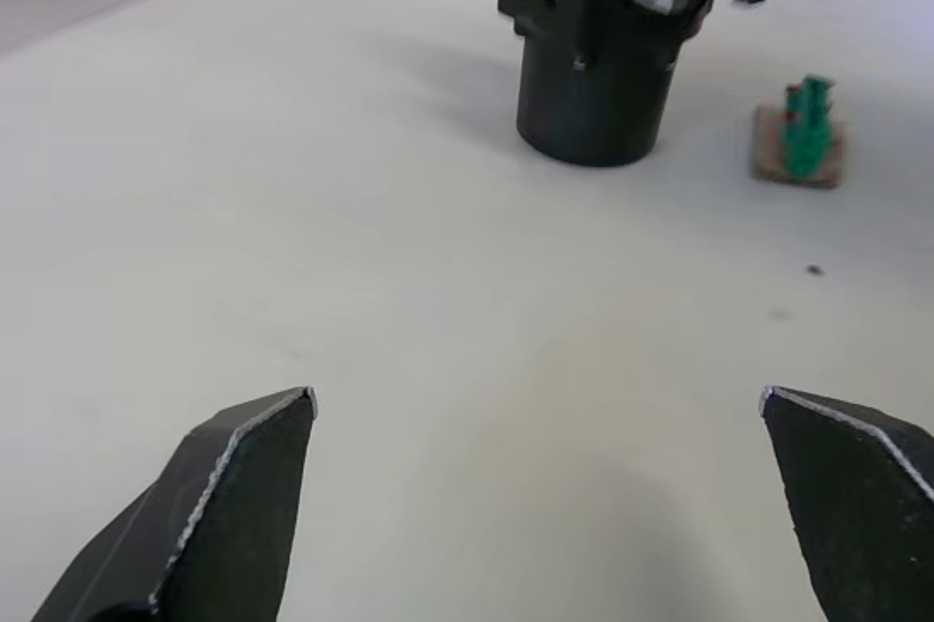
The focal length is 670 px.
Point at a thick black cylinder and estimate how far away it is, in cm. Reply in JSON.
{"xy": [583, 113], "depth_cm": 20.8}
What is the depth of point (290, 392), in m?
0.094
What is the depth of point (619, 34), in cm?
18.8
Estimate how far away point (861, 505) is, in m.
0.076
